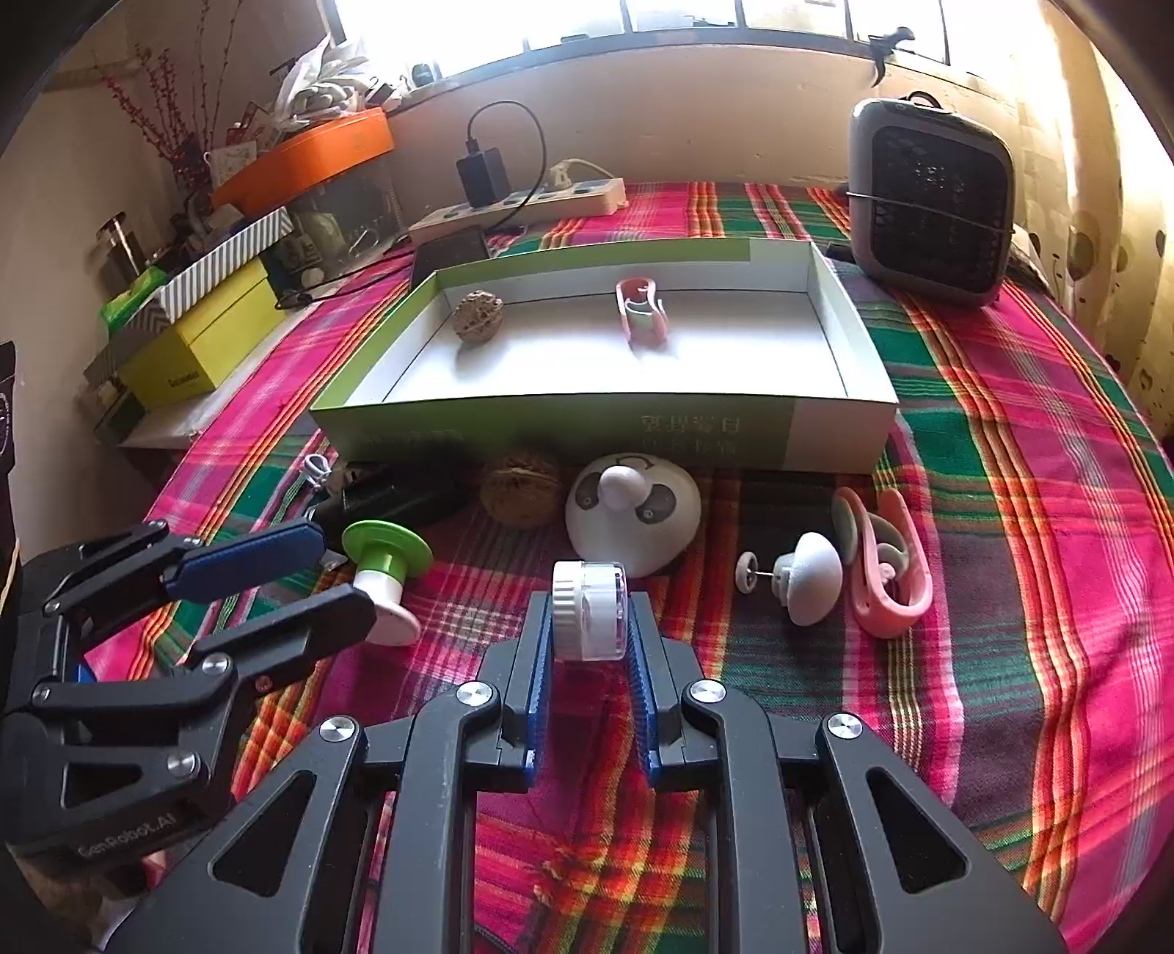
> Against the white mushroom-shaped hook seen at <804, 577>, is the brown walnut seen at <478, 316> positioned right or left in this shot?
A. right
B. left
B. left
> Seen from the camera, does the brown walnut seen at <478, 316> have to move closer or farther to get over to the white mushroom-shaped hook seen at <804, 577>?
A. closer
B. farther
A. closer
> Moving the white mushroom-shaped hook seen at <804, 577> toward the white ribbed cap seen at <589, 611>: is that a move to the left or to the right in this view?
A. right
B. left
B. left
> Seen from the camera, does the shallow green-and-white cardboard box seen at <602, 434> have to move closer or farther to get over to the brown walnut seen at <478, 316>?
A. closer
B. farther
B. farther
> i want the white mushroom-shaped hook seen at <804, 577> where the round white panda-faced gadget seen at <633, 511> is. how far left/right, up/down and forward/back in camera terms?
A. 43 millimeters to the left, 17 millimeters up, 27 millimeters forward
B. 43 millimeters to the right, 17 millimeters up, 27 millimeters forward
A. 43 millimeters to the left, 17 millimeters up, 27 millimeters forward
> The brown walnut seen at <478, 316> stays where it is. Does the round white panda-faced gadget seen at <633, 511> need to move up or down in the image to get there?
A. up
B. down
A. up
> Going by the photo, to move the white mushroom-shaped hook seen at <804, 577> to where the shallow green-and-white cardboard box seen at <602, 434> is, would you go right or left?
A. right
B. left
B. left
